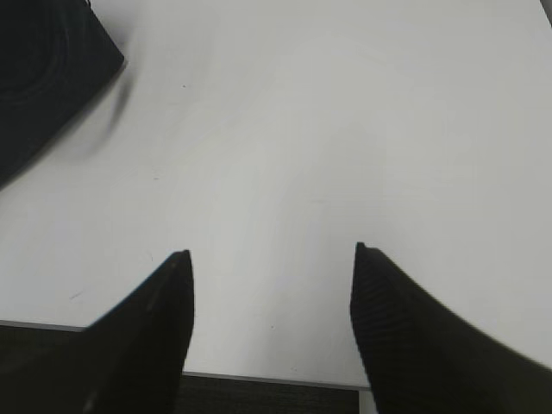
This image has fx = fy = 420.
> How deep is the lunch bag seen at [44, 77] relative to the fingertips, in the gripper's pointing direction? I need it in centimeters. Just the number.
28.6
> Across and up/down, how far is the lunch bag seen at [44, 77] from where the TCP is pointing? I need it in centimeters.
left by 19.4 / up by 1.0
